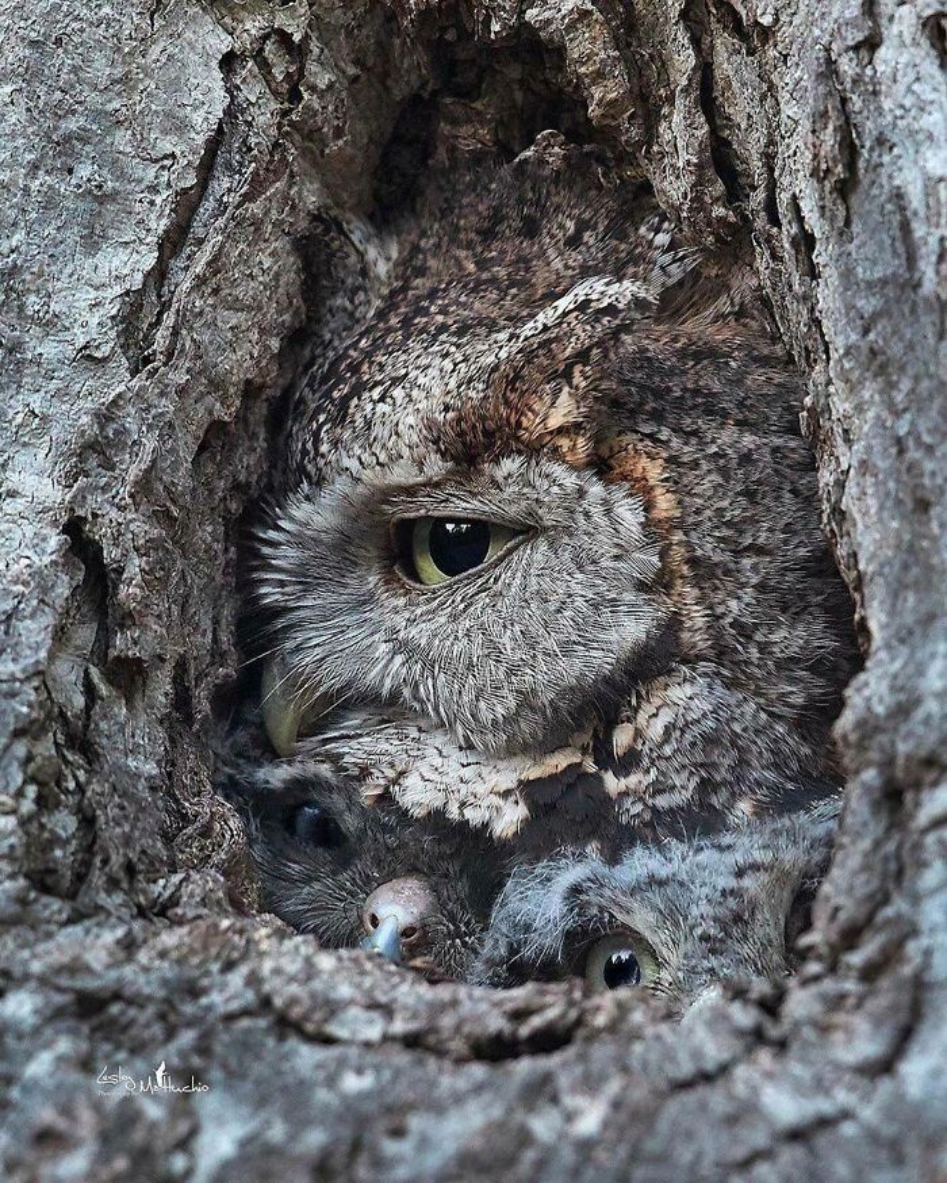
[request] What distance is the owl at x=555, y=535 from the camera at?
[A] 341 millimetres [B] 193 millimetres
[reply] [B]
[request] narrower than 30 millimetres, the owl at x=555, y=535?
[A] Yes [B] No
[reply] [B]
